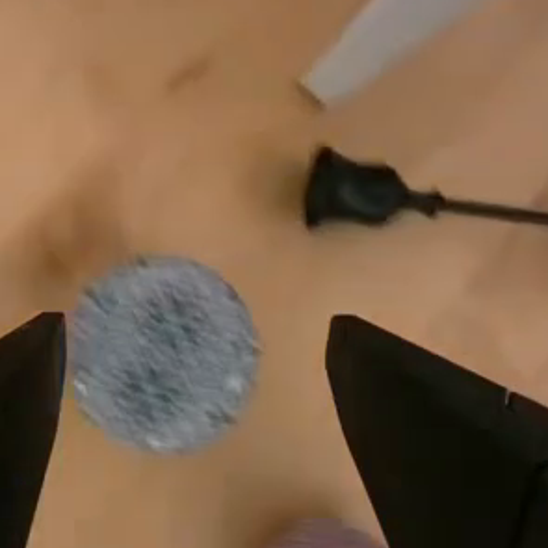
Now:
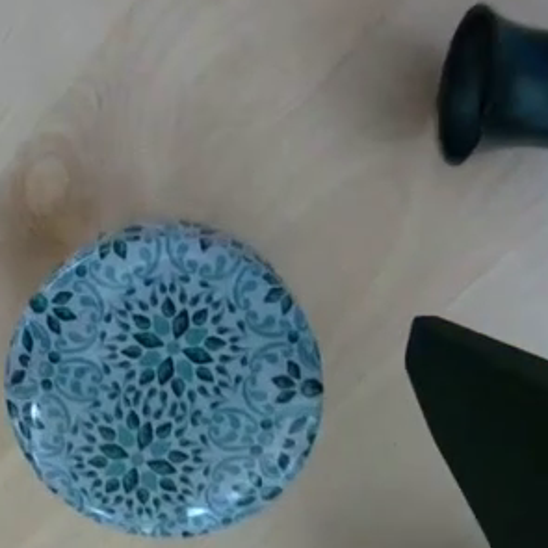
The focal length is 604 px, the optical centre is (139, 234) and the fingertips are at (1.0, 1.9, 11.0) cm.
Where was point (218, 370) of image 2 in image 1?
[199, 337]
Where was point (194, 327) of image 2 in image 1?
[185, 311]
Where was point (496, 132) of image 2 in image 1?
[332, 213]
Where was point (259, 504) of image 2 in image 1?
[221, 427]
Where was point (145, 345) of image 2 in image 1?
[157, 321]
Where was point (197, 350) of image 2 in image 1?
[187, 324]
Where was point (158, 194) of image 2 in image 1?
[135, 238]
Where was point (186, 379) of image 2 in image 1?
[181, 343]
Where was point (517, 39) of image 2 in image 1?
[341, 165]
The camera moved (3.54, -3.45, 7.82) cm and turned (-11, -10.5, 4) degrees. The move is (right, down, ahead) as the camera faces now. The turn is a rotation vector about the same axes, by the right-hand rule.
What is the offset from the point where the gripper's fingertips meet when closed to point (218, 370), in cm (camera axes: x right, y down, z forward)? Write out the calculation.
Match in image 1: (199, 337)
Lens distortion: small
With the camera's turn undone = (199, 337) rotated by (11, 10.5, -4) degrees = (316, 213)
Disparity in y = 213 - 370 = -157 px
Pixels from centre = 213 - 234 = -21 px
Depth = (focal length · move down - pixels from centre · move ahead) / disparity = (604 · (-3.45) - (-21) · 7.82) / (-157) = (-2083.8 - (-164.22)) / (-157) = -1919.58 / (-157) = 12.2 cm
Right of the camera = (x - centre x) · depth / focal length = (218 - 139) · 12.2 / 604 = 1.6 cm
Down from the camera = (y - centre y) · depth / focal length = (370 - 234) · 12.2 / 604 = 2.7 cm
Offset = (right, down, depth) - fingertips = (1.6, 2.7, 12.2) - (1.0, 1.9, 11.0) = (0.6, 0.8, 1.2) cm
If I closed now, would that point be between the fingertips? maybe
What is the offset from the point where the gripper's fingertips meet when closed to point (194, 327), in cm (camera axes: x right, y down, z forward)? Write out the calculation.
Match in image 1: (185, 311)
Lens distortion: small
With the camera's turn undone = (185, 311) rotated by (11, 10.5, -4) degrees = (300, 187)
Disparity in y = 187 - 327 = -140 px
Pixels from centre = 187 - 234 = -47 px
Depth = (focal length · move down - pixels from centre · move ahead) / disparity = (604 · (-3.45) - (-47) · 7.82) / (-140) = (-2083.8 - (-367.54)) / (-140) = -1716.26 / (-140) = 12.3 cm
Right of the camera = (x - centre x) · depth / focal length = (194 - 139) · 12.3 / 604 = 1.1 cm
Down from the camera = (y - centre y) · depth / focal length = (327 - 234) · 12.3 / 604 = 1.9 cm
Offset = (right, down, depth) - fingertips = (1.1, 1.9, 12.3) - (1.0, 1.9, 11.0) = (0.1, 0.0, 1.3) cm
If I closed now, would that point be between the fingertips? maybe
